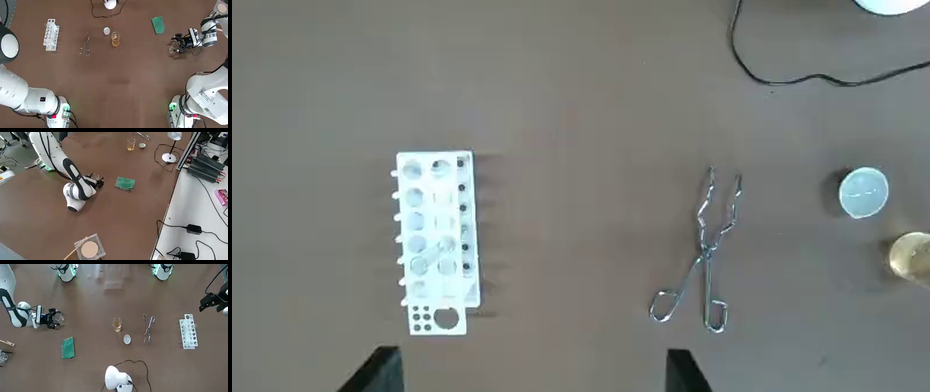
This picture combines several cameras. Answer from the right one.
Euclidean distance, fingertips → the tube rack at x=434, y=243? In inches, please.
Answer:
about 16.1 inches
